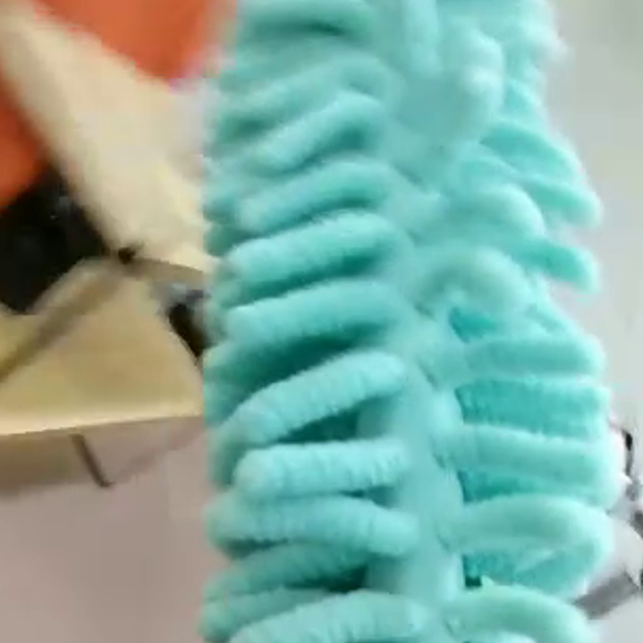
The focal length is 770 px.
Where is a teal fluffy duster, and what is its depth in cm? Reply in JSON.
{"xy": [411, 402], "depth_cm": 10.6}
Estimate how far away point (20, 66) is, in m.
0.333
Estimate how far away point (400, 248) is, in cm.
11.1
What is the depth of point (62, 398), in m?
0.557
